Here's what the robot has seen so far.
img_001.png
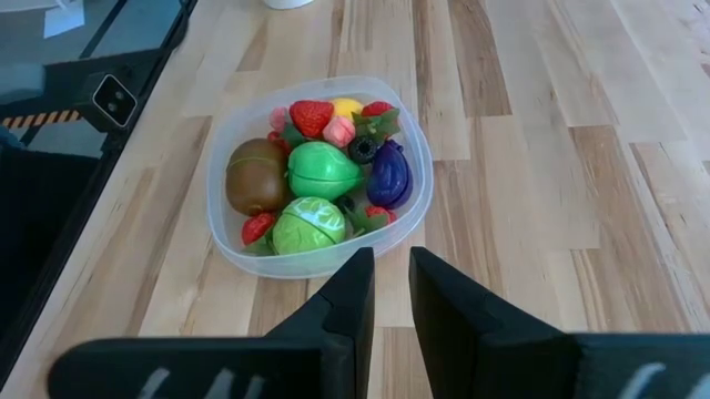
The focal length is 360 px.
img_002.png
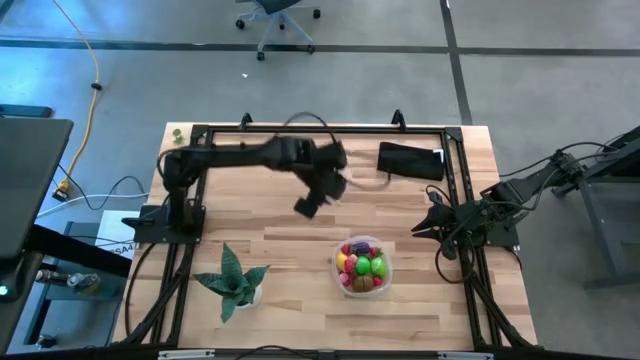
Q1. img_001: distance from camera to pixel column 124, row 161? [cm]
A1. 37.4

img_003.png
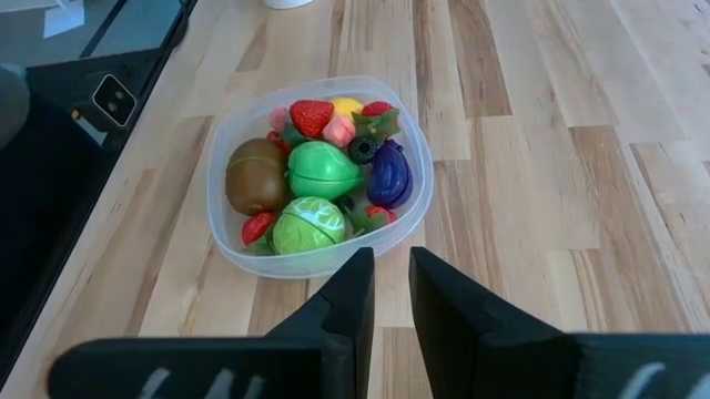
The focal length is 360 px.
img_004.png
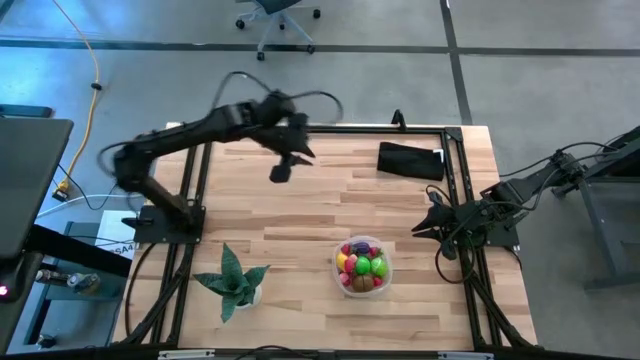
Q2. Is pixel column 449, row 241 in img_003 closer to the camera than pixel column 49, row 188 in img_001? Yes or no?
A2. Yes

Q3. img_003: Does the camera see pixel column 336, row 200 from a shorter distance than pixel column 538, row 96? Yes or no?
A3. Yes

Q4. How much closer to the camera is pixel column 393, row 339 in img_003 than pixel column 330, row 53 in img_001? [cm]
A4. 17.7

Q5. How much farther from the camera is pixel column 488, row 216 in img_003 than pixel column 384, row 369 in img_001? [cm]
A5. 4.8

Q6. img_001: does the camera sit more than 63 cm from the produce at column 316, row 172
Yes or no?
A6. No

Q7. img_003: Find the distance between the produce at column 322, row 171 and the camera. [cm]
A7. 27.5

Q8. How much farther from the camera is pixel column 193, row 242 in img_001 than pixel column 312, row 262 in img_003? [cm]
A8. 5.5

